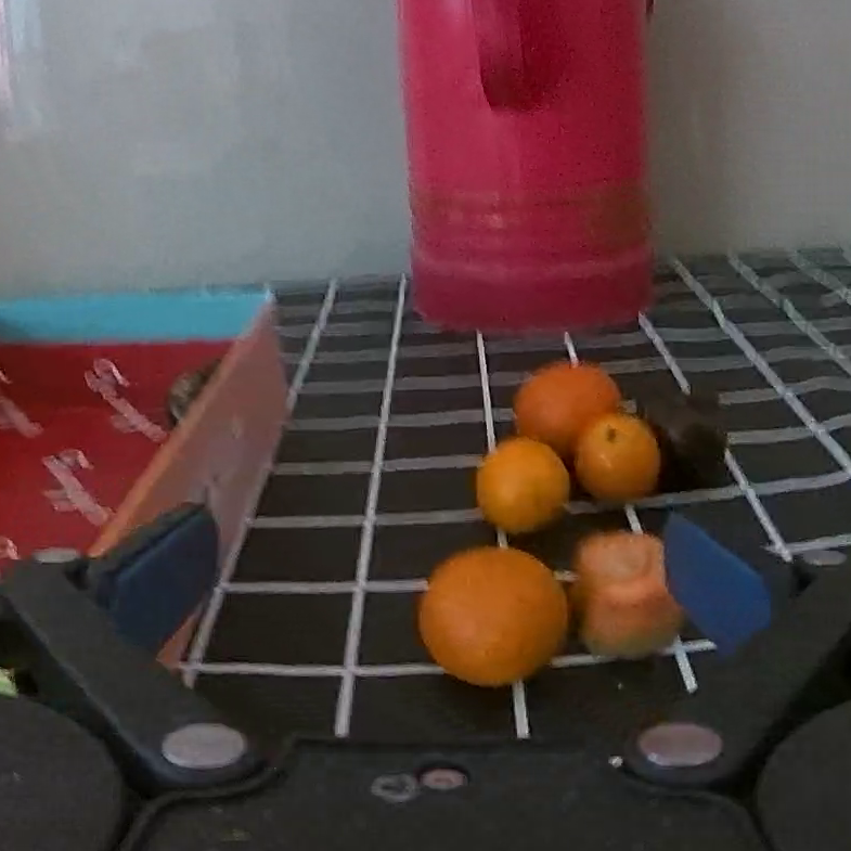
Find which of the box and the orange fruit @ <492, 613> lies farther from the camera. box
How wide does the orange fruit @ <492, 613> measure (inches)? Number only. 1.5
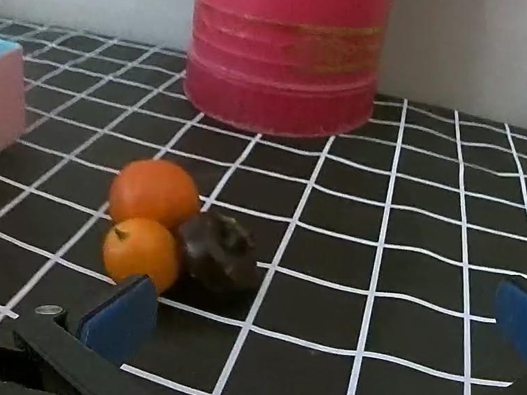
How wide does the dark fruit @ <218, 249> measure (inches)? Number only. 1.2
